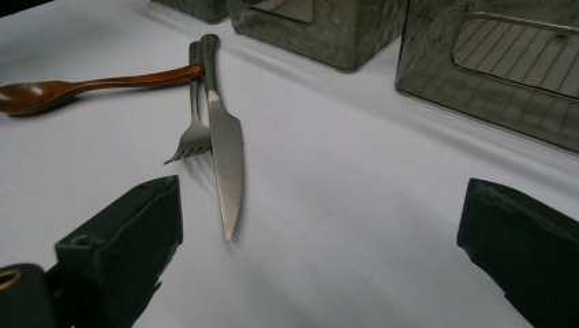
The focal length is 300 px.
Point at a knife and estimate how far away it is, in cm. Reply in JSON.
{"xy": [224, 123], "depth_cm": 20.7}
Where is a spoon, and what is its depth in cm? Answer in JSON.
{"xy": [26, 99], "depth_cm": 23.8}
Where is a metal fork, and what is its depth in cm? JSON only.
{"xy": [195, 137], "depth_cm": 20.2}
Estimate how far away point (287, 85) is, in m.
0.233
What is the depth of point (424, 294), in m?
0.123
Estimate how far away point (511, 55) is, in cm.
21.7
